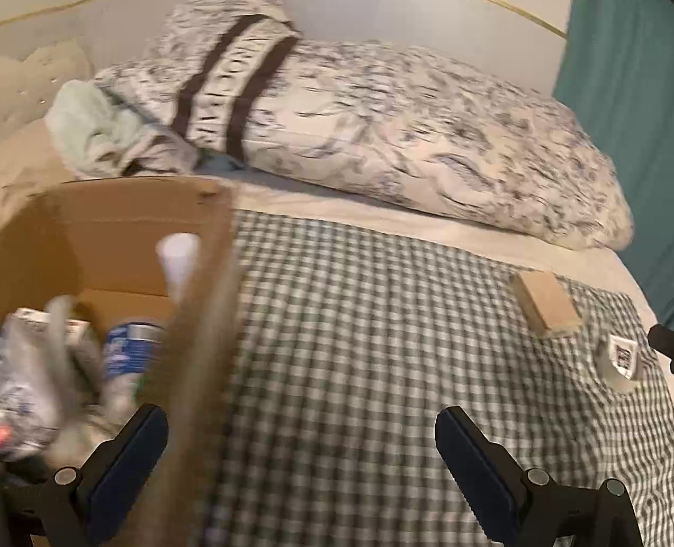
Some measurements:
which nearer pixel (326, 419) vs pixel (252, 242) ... Pixel (326, 419).
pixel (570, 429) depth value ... 272 millimetres.
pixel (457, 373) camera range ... 315 millimetres.
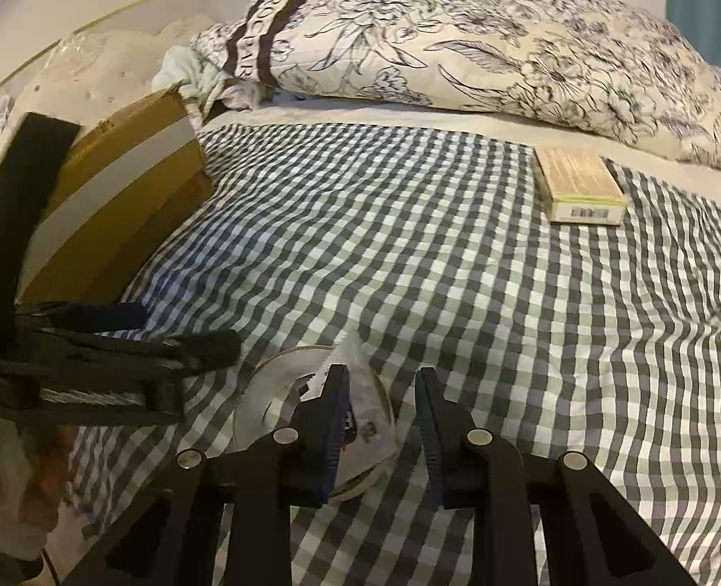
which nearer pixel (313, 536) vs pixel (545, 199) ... Pixel (313, 536).
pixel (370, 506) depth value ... 135 millimetres.
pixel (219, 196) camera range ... 354 millimetres.
